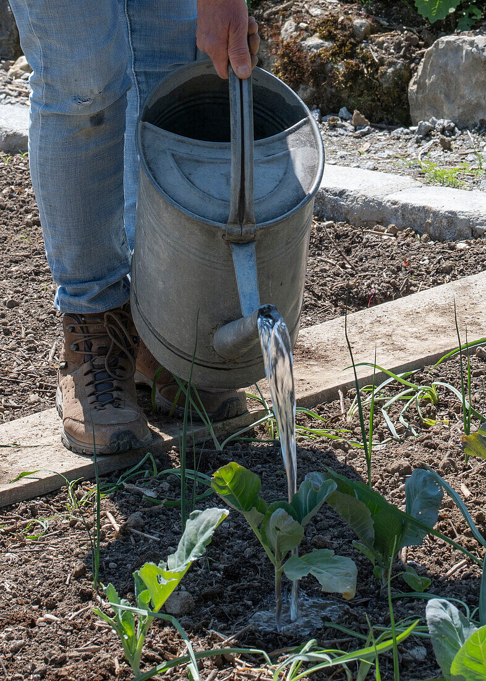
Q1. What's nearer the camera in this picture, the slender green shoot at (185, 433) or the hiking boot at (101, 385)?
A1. the slender green shoot

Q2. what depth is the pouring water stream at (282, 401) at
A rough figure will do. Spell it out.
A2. one hundred eleven centimetres

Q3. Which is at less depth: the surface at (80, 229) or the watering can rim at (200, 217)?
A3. the watering can rim at (200, 217)

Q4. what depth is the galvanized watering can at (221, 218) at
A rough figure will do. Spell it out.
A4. one hundred twenty-six centimetres

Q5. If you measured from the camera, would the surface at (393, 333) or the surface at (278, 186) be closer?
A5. the surface at (278, 186)

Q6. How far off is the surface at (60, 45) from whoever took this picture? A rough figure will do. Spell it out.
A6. one hundred thirty-eight centimetres

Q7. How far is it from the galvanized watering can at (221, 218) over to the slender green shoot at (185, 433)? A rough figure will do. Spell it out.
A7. twenty-five centimetres

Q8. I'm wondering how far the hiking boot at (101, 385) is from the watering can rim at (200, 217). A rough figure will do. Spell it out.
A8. thirty-nine centimetres

